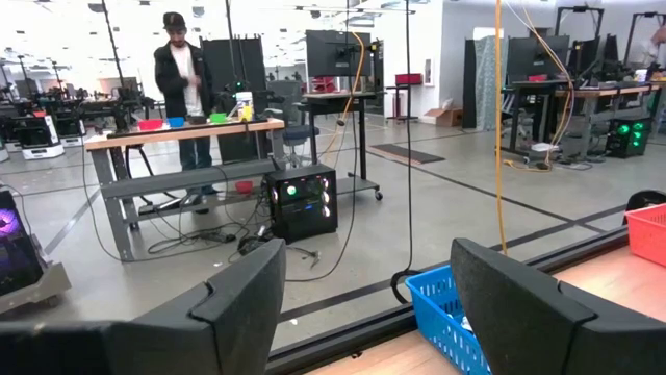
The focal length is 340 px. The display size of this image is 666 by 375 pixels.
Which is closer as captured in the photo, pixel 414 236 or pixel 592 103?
pixel 414 236

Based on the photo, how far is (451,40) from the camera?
4.342 metres

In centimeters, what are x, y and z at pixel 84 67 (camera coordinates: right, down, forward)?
(-269.6, -132.7, 358.0)

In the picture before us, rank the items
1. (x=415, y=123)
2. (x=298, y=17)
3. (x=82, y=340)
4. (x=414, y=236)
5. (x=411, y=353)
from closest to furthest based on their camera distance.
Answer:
1. (x=82, y=340)
2. (x=411, y=353)
3. (x=414, y=236)
4. (x=298, y=17)
5. (x=415, y=123)

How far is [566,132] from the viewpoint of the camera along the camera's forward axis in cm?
314.3

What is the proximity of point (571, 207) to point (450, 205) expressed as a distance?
2.523 ft

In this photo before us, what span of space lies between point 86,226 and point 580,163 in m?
4.084

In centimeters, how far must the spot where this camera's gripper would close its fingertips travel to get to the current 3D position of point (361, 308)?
136.2

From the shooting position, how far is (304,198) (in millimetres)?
2003

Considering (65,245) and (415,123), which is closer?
(65,245)

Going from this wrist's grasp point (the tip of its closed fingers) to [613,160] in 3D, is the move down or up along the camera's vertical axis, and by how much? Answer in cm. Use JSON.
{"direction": "up", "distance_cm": 29.1}

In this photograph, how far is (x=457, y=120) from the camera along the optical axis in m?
4.623

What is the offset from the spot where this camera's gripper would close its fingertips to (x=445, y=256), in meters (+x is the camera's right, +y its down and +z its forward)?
(0.544, 0.312, 1.581)

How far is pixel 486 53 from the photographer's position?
12.885ft

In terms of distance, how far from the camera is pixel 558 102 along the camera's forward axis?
3.169 m

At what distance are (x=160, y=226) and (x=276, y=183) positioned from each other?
3.063 ft

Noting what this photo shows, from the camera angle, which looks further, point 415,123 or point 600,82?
point 415,123

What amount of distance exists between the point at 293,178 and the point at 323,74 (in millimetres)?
752

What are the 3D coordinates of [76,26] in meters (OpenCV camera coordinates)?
(-2.682, -1.698, 3.449)

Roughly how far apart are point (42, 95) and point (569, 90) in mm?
5059

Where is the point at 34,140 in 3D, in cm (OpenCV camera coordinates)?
(-287.5, -48.4, 318.5)

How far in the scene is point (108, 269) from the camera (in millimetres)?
1774

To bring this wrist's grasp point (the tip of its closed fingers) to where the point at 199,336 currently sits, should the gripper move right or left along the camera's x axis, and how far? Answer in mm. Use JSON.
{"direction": "left", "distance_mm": 32}

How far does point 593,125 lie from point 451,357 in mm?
3734

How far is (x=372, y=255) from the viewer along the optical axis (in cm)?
177.8

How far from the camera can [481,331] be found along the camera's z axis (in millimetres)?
89

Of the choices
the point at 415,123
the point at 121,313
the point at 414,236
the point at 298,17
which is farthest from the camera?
the point at 415,123
